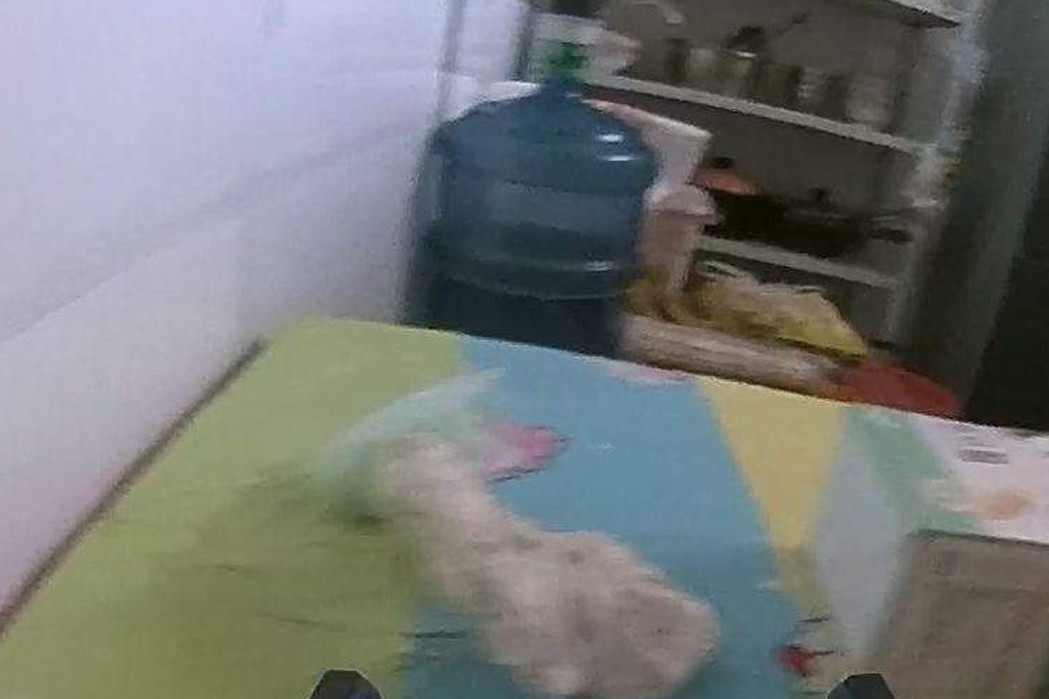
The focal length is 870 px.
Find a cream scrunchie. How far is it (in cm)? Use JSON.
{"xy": [573, 589], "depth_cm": 23.1}
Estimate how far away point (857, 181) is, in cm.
225.0
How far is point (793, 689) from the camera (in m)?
0.258
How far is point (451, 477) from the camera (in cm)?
22.6
